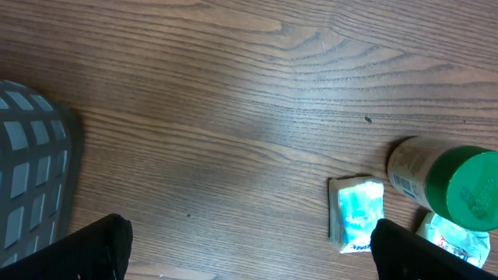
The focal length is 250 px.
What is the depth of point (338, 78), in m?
0.26
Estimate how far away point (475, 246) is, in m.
0.26
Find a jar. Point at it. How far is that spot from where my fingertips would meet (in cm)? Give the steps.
Where the fingertips would meet: pixel (247, 230), depth ≈ 9.5 cm
Jar: pixel (441, 171), depth ≈ 20.0 cm
Ahead = object depth - fingertip depth = 20.0 - 9.5 = 10.5 cm
Right of the fingertips ≈ 15.4 cm
Down from the fingertips ≈ -0.9 cm
Straight-line distance = √(ahead² + right² + down²) = √(10.5² + 15.4² + (-0.9)²) = 18.7 cm
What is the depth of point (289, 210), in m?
0.28
